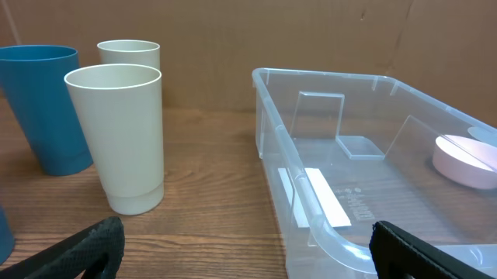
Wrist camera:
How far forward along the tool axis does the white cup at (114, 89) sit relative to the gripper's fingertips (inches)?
5.9
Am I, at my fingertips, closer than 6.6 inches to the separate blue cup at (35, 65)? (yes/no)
no
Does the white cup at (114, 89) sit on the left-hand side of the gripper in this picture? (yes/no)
yes
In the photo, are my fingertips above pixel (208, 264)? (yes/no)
yes
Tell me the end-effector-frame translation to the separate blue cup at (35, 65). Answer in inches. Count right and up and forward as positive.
-9.4, 1.0, 8.5
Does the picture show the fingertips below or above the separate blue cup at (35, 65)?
below
